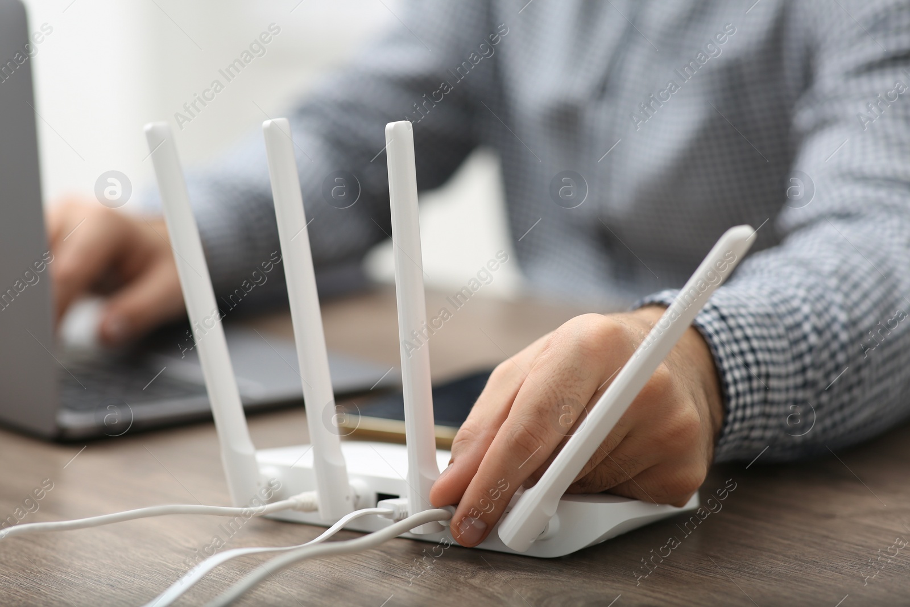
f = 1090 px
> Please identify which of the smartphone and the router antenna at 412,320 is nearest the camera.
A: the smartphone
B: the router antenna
B
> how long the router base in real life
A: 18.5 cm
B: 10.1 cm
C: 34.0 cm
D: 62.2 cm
A
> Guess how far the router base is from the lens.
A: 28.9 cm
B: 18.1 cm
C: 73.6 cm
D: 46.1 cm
D
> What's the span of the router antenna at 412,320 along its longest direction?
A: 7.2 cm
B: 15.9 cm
B
